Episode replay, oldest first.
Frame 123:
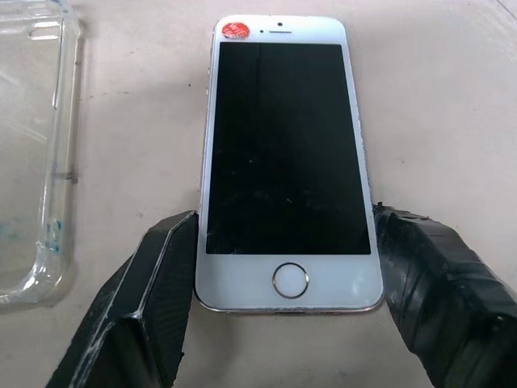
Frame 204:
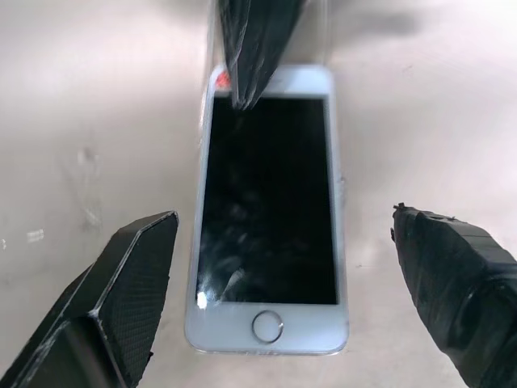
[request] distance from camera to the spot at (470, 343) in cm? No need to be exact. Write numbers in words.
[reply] six centimetres
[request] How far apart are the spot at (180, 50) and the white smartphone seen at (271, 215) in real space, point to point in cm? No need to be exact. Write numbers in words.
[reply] nine centimetres
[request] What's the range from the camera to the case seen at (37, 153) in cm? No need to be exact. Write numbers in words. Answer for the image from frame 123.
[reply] eleven centimetres
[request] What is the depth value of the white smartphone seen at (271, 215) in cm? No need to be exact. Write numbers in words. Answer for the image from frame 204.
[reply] eleven centimetres
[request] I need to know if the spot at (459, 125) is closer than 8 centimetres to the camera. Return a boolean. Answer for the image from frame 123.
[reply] false
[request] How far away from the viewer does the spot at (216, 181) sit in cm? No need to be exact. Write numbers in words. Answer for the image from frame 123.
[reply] ten centimetres
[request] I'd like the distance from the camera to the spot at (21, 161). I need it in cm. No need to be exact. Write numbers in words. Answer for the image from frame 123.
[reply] eleven centimetres
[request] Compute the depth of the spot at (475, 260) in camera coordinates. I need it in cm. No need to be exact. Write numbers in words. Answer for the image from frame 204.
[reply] six centimetres
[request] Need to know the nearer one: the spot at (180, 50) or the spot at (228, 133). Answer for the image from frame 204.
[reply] the spot at (228, 133)
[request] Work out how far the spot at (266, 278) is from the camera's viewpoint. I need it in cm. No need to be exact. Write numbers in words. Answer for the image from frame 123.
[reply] nine centimetres
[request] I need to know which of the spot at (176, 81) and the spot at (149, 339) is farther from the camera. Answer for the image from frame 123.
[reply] the spot at (176, 81)
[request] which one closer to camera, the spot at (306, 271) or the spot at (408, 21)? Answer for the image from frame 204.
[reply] the spot at (306, 271)
